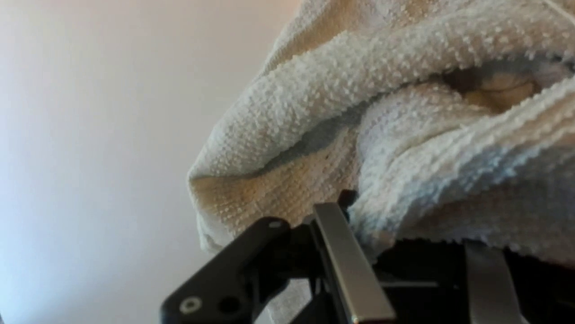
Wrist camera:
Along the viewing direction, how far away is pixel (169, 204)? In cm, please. approximately 25 cm
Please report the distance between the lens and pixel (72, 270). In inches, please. approximately 12 in
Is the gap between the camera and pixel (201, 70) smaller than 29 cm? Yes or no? yes
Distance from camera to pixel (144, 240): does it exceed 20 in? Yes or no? no
